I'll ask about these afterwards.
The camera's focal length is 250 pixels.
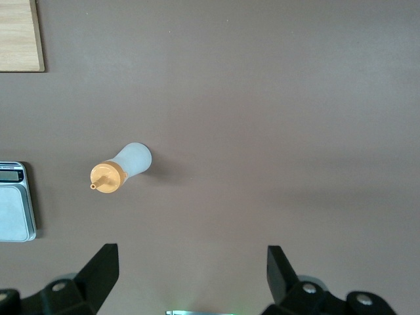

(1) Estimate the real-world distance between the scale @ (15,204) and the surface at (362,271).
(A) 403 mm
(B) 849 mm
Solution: (B) 849 mm
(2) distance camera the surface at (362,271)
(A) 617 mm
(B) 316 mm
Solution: (A) 617 mm
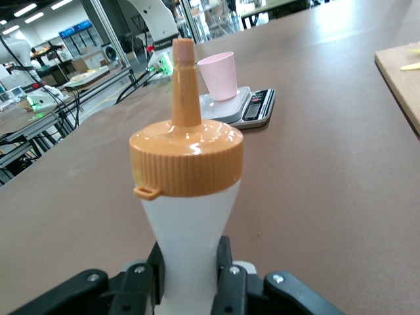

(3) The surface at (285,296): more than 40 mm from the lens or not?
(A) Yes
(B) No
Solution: (A) Yes
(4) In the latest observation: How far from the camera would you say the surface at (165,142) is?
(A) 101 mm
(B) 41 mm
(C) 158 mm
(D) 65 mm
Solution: (A) 101 mm
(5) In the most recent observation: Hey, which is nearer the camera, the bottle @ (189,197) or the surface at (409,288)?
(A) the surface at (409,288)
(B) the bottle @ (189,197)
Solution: (B) the bottle @ (189,197)
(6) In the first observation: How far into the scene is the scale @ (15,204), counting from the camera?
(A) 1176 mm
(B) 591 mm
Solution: (B) 591 mm
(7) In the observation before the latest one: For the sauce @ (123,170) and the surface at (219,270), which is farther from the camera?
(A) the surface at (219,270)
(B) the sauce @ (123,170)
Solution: (A) the surface at (219,270)
